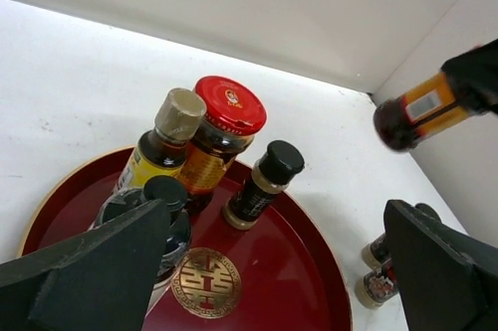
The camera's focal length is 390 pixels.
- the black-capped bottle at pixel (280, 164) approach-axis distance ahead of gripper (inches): 5.8
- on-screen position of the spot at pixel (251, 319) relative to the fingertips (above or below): below
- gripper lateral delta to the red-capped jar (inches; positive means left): 1.4
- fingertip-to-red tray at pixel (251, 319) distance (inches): 9.6
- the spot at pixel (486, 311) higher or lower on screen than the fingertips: lower
